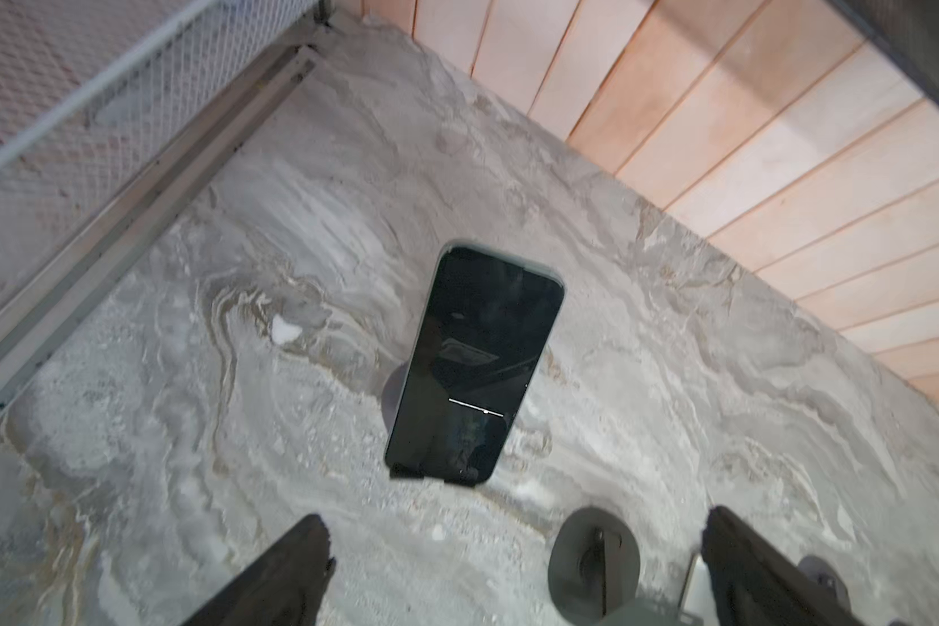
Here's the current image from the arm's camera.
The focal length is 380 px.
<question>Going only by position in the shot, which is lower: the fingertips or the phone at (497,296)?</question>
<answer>The fingertips are lower in the shot.</answer>
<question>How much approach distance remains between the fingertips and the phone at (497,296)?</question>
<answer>Close to 0.125 m.</answer>
